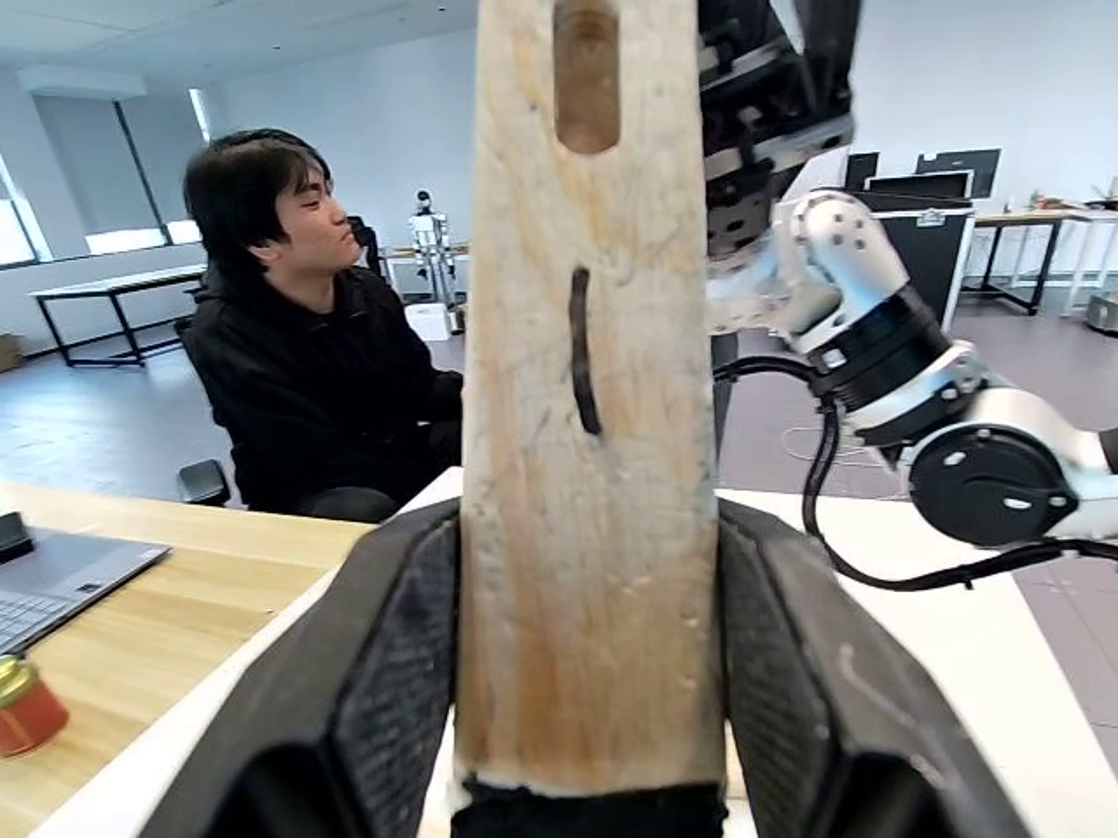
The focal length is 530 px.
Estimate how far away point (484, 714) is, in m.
0.080
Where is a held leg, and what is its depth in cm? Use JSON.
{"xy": [586, 261], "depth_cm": 8.2}
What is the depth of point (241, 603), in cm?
58.3
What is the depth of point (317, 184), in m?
0.902
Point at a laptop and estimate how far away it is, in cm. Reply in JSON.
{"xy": [55, 587], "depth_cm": 61.9}
